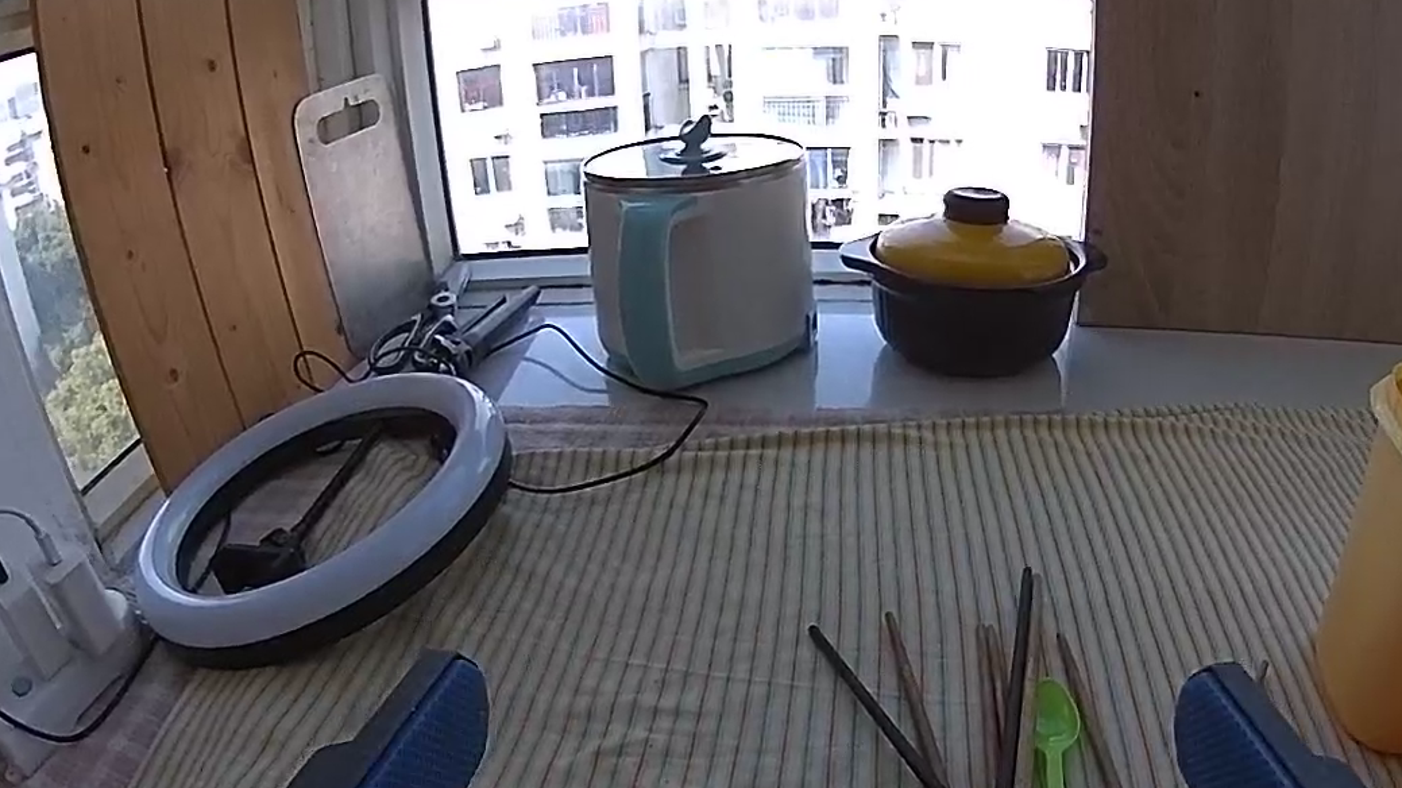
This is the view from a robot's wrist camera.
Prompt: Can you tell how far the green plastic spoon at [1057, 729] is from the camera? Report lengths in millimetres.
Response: It's roughly 309 millimetres from the lens.

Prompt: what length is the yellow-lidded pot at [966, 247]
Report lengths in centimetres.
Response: Roughly 13.5 centimetres at its longest.

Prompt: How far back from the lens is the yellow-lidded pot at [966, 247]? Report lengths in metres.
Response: Its depth is about 0.572 metres.

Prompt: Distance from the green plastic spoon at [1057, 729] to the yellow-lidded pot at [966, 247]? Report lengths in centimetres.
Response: About 36.1 centimetres.

